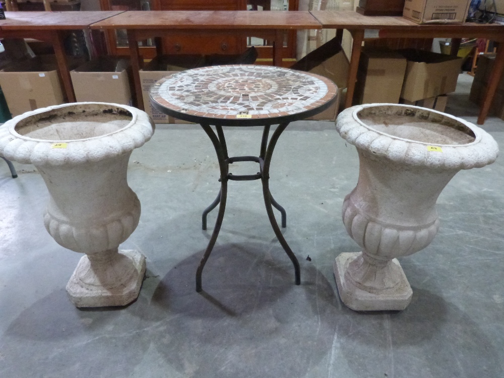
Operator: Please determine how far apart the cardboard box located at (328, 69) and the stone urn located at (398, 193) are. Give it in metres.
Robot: 1.85
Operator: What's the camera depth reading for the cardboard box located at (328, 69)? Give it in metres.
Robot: 3.10
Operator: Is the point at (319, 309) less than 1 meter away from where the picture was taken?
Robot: Nope.
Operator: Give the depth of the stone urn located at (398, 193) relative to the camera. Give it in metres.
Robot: 1.42
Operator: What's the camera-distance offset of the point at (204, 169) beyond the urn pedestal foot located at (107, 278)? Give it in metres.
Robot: 0.83
